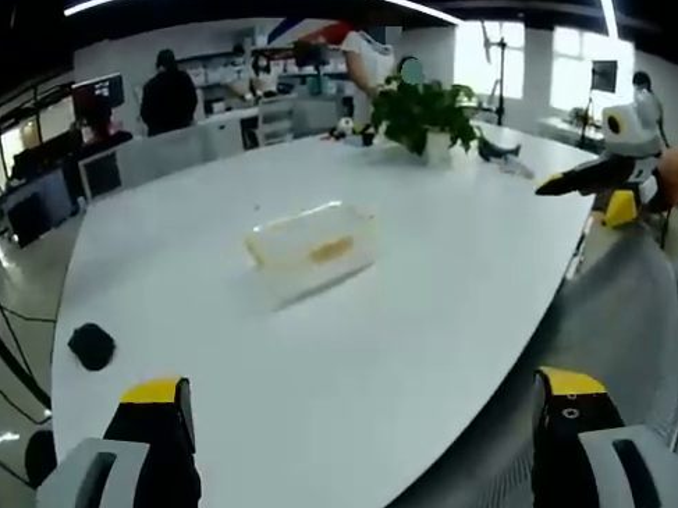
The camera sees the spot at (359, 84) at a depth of 1.6 m.
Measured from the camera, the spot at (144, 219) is 0.7 m away.
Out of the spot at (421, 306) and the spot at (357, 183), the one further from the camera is the spot at (357, 183).
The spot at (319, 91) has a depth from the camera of 3.8 m.
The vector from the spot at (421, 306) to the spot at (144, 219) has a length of 0.7 m.
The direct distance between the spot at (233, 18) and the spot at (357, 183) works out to 5.3 m.
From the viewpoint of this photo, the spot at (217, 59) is 3.9 m away.
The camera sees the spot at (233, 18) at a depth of 3.8 m.
